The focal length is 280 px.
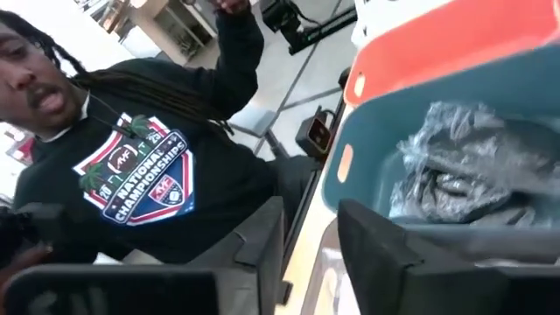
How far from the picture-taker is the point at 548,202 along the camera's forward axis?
183 millimetres

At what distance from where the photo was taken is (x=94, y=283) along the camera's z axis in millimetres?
35

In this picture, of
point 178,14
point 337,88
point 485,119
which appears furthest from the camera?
point 178,14

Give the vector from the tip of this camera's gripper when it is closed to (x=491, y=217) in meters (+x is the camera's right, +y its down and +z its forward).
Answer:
(0.138, 0.023, 0.088)

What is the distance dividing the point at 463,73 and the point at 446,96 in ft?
0.09

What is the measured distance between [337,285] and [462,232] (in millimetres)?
133

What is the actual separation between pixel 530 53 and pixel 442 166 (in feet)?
0.36

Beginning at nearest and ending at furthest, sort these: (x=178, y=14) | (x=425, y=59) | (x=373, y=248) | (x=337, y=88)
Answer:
1. (x=373, y=248)
2. (x=425, y=59)
3. (x=337, y=88)
4. (x=178, y=14)

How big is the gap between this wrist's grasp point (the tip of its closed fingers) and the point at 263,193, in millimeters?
465

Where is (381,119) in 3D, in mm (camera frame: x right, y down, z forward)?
(114, -44, 321)

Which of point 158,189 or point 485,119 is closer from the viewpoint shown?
point 485,119

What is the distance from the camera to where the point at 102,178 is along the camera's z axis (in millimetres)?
436

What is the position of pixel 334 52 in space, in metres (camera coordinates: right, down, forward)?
(0.545, -1.077, 2.873)

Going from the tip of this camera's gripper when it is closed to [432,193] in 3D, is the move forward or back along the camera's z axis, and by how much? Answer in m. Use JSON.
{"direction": "forward", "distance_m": 0.121}

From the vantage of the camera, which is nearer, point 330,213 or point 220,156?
point 330,213

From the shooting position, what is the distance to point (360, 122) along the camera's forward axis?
1.056 feet

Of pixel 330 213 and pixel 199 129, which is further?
pixel 199 129

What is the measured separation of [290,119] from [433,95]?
7.369 feet

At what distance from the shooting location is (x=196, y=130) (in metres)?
0.52

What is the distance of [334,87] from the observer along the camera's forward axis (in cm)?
237.1

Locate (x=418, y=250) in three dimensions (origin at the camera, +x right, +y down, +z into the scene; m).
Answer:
(0.031, 0.021, 0.064)

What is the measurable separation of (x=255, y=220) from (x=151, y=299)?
0.154ft

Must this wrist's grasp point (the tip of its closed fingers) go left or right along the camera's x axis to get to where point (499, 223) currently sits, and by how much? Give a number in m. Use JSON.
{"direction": "right", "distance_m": 0.139}

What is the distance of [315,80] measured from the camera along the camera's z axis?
8.911 feet

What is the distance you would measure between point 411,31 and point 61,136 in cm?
54.0

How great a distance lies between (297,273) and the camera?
1.057ft

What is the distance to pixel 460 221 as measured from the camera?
0.21m
